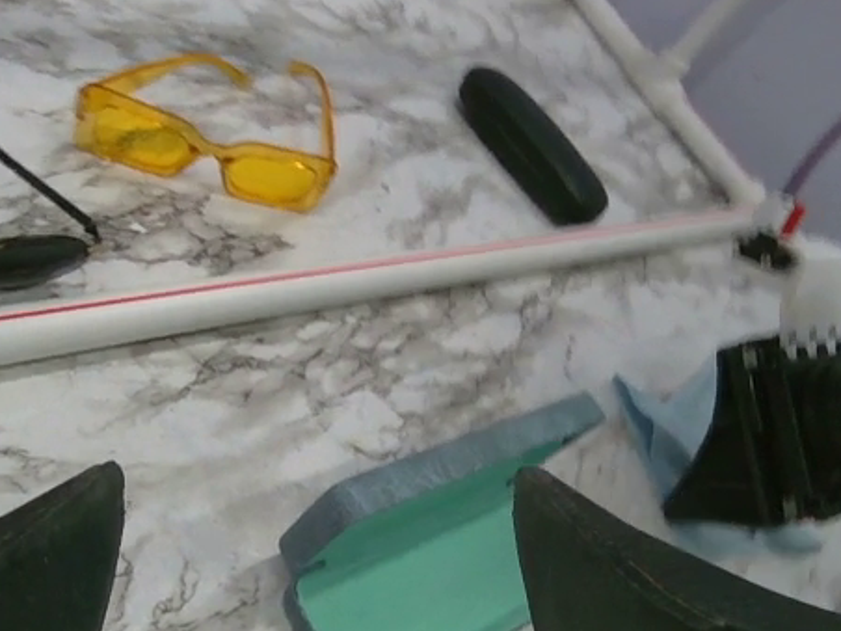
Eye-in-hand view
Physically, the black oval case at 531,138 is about 6.2 inches in length.
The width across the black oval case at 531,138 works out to 2.1 inches.
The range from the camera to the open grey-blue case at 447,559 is 14.5 inches.
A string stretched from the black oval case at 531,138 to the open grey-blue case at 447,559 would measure 13.8 inches.
